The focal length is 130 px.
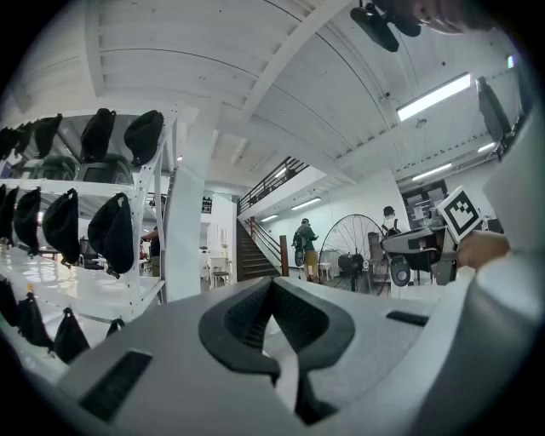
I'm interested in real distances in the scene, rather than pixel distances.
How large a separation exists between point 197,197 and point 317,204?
164.10 inches

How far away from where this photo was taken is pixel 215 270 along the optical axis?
9.500ft

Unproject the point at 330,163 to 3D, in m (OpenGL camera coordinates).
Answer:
(1.231, 1.047, -2.408)

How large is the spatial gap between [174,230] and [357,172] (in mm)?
3830

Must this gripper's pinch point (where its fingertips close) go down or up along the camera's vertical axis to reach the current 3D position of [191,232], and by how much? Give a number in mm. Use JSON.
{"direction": "down", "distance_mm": 77}

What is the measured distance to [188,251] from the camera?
2.544 feet

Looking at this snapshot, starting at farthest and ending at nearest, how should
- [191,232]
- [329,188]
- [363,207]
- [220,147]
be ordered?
[220,147], [329,188], [363,207], [191,232]

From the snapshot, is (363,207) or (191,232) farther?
(363,207)

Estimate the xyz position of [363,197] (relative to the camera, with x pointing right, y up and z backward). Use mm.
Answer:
(2550, 483, -3094)

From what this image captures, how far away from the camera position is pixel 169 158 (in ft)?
2.46

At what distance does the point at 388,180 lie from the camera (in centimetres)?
250.4

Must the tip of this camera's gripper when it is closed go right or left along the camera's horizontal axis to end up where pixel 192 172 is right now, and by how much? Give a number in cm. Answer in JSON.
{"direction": "left", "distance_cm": 63.7}

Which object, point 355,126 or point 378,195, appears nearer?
point 355,126

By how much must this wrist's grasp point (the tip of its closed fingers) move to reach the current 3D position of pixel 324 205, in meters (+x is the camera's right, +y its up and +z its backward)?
(1.793, 0.357, -4.067)

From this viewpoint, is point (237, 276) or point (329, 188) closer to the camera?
point (237, 276)

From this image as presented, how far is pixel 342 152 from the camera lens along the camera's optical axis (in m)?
2.27

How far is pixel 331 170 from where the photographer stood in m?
2.49

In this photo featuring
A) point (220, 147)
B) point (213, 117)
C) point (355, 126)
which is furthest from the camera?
point (220, 147)

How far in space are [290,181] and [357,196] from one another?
1.99m

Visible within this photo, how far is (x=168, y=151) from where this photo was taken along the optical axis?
67.5cm

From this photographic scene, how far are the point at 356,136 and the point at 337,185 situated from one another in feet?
6.61

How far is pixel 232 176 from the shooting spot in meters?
7.99

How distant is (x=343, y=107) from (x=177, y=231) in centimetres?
238.8

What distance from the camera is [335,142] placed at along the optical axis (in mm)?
2029

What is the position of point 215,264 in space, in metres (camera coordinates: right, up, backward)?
(-1.393, -1.242, -2.915)

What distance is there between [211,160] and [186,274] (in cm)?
816.3

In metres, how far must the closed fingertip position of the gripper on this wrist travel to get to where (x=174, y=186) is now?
1.03
